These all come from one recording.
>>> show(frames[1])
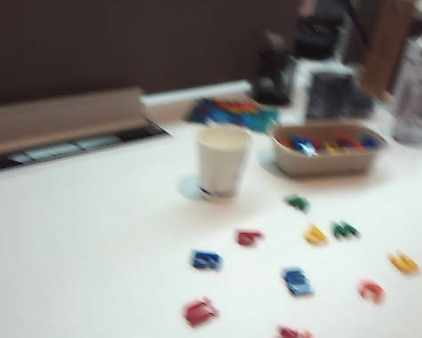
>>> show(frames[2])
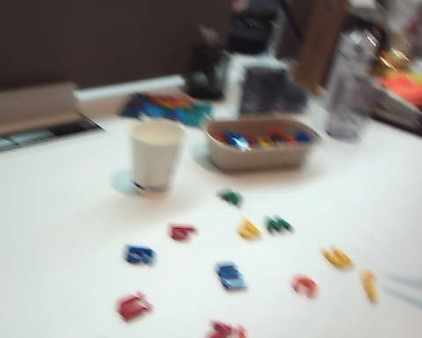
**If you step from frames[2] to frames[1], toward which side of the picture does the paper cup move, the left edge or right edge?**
Right edge

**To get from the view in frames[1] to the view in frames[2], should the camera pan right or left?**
Right

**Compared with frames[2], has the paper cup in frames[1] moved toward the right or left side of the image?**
Right

